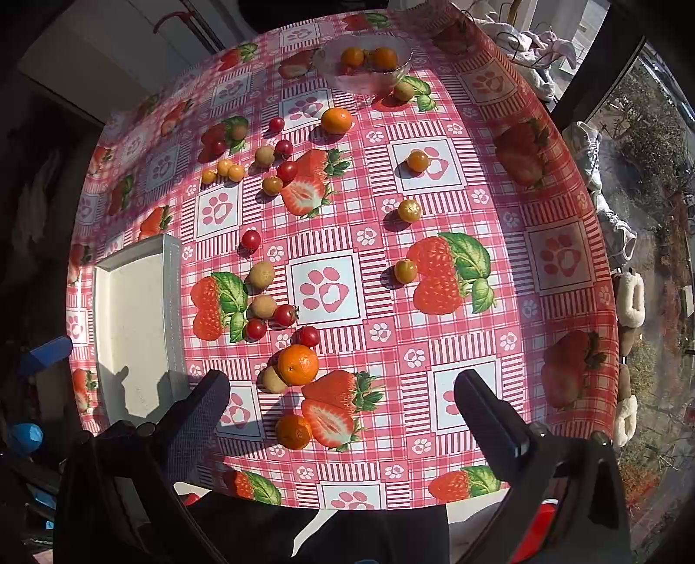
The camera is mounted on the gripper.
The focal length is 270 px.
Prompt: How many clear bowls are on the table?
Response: There is one clear bowl on the table.

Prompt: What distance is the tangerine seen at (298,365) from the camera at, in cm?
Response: ~23.3 cm.

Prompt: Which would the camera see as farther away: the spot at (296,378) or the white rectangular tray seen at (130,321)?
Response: The white rectangular tray seen at (130,321).

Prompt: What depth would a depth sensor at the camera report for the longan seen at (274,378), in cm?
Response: ~24.6 cm.

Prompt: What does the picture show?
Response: Two dark gripper fingers reach over a table with a red and white strawberry-patterned cloth, where small fruits and tomatoes are scattered near a white tray and a clear bowl.

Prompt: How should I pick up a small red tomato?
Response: Grip it gently so it doesn't get squashed.

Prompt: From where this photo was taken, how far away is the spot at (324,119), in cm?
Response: ~25.6 cm.

